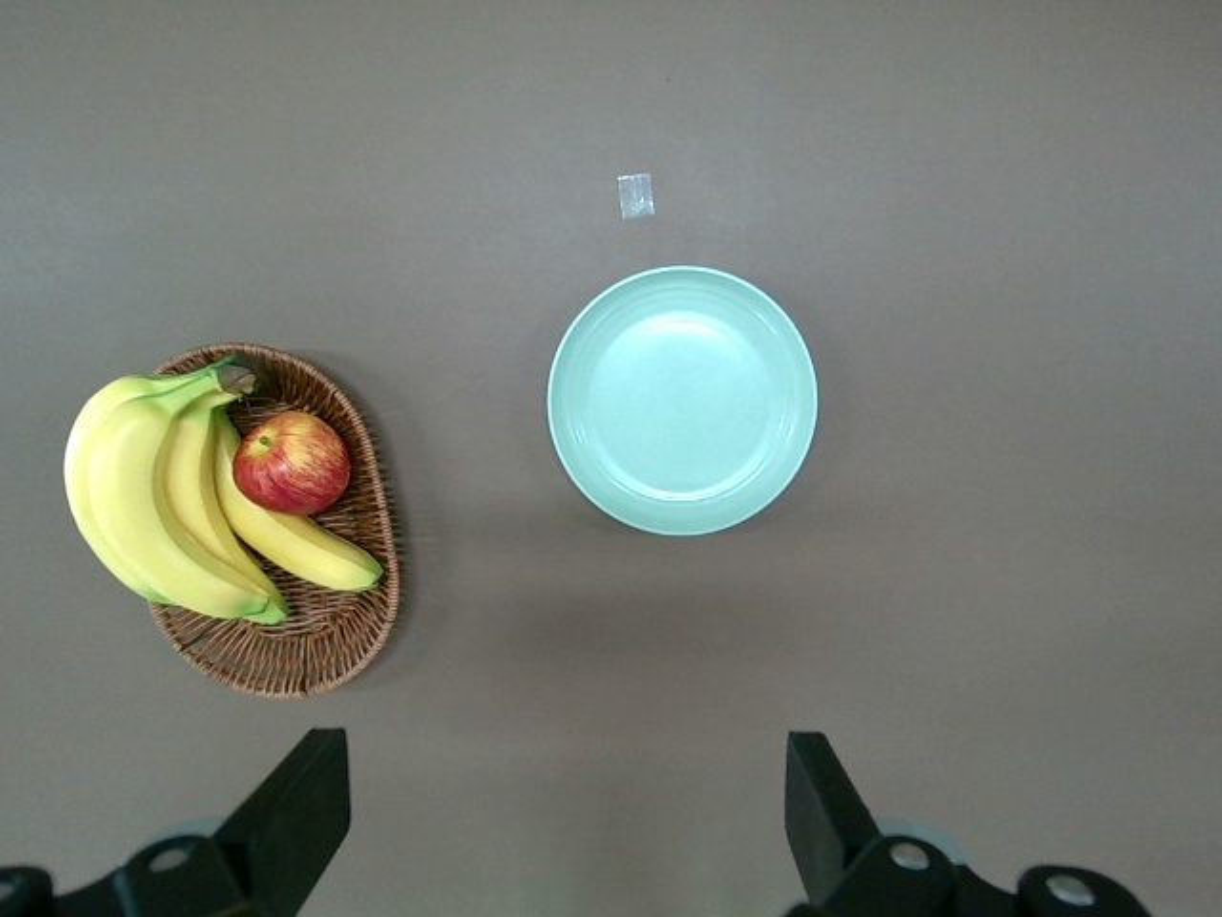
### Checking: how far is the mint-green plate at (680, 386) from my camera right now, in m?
0.558 m

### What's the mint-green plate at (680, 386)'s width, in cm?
19.5 cm

